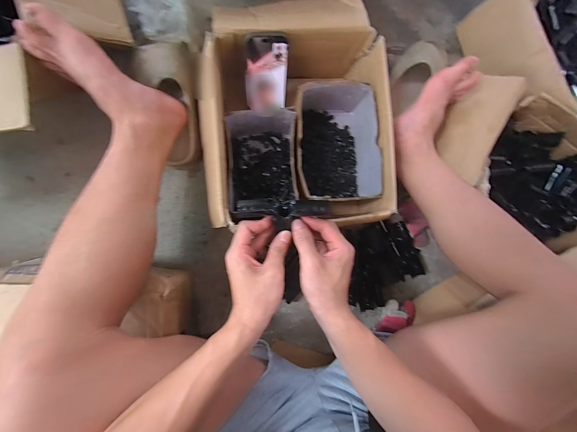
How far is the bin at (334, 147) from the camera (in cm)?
49.7
